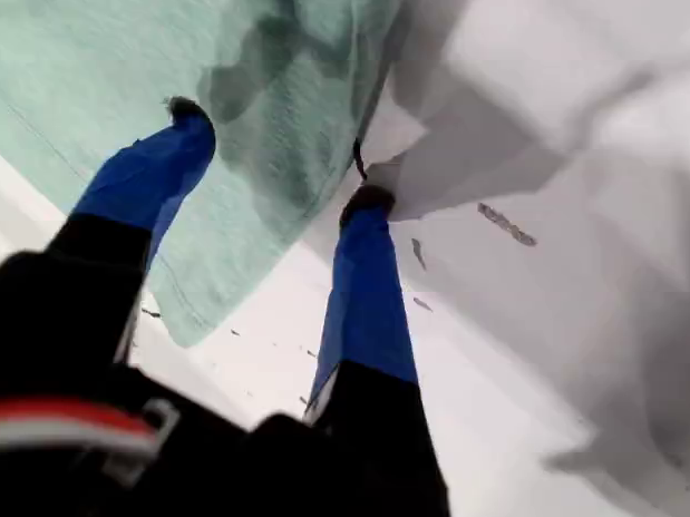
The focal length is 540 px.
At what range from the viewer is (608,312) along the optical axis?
141 millimetres

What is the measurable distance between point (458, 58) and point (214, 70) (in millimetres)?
75

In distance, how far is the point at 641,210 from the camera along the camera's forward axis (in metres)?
0.123

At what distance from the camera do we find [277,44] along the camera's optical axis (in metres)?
0.146

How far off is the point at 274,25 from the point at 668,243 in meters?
0.109

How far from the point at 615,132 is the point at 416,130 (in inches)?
1.80

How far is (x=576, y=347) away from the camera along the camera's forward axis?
0.151m

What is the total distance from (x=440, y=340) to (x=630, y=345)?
5.4 centimetres

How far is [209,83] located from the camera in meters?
0.165

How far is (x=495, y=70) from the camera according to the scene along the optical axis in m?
0.123

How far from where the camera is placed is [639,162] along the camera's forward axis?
11.8 centimetres

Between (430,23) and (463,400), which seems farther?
(463,400)

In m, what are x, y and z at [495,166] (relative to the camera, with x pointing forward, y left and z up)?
(0.134, -0.037, 0.023)

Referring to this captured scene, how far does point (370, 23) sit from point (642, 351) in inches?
4.21

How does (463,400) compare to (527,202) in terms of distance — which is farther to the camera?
(463,400)

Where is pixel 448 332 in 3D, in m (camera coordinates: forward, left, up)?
(0.171, -0.032, -0.023)

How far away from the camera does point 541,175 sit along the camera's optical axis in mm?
130

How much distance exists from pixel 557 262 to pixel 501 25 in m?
0.060

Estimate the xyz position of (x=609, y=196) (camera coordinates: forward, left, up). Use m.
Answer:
(0.125, -0.060, 0.014)

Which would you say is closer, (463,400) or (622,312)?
(622,312)

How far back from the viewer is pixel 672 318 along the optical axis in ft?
0.438
